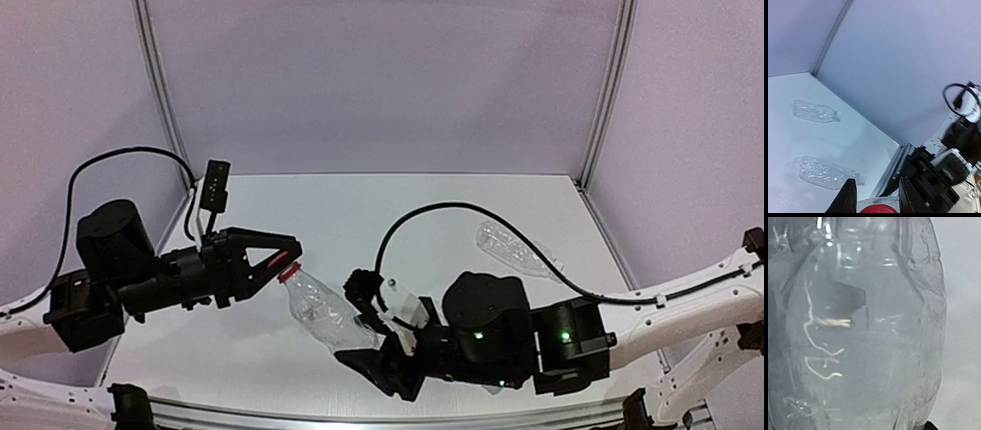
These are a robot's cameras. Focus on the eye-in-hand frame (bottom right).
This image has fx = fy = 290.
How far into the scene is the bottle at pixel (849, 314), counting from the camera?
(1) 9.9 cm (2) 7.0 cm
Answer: 2
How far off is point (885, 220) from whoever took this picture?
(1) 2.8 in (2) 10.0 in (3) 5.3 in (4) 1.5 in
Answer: 1
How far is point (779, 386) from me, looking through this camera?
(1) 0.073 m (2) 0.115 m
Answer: 1
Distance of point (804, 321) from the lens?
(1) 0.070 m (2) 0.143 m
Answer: 1
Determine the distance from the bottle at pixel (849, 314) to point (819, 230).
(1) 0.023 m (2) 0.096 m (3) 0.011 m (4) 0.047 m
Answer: 1
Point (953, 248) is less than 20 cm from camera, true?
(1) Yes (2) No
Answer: 2
